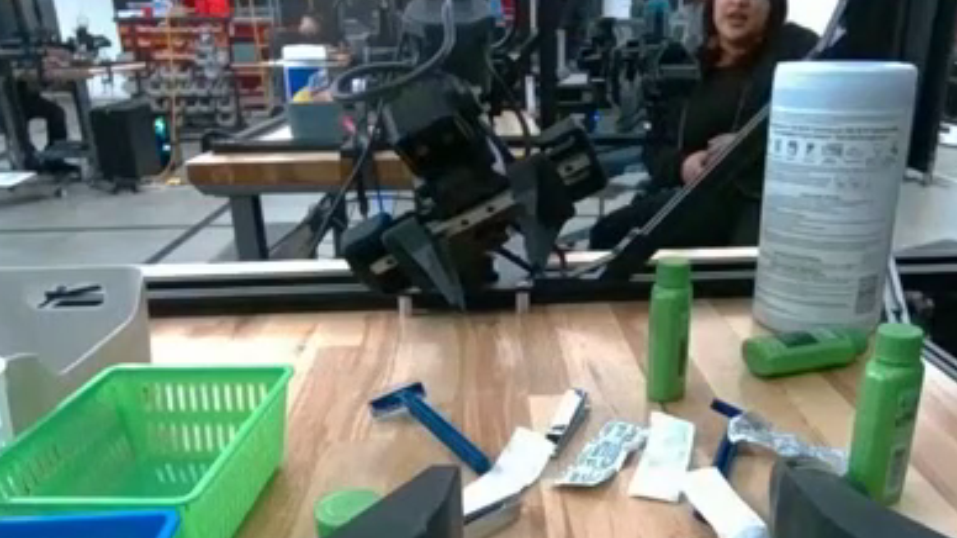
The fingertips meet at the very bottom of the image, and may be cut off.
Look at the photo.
The straight-line distance between the gripper tips and the small green bottle at pixel (891,376) is 33.1 centimetres.
